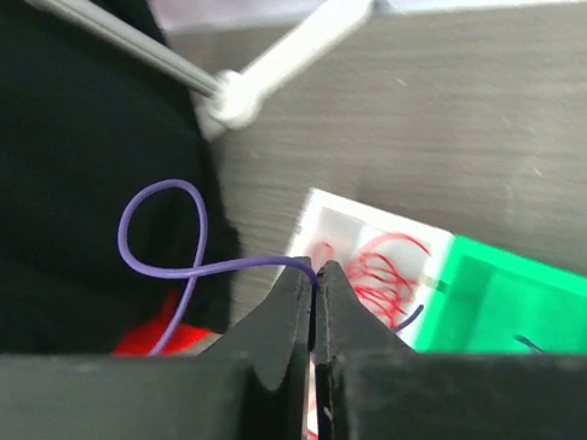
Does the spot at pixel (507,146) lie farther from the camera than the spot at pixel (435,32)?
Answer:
no
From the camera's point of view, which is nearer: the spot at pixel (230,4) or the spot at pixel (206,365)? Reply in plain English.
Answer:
The spot at pixel (206,365) is closer.
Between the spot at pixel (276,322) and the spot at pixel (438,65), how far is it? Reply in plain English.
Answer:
About 417 millimetres apart.
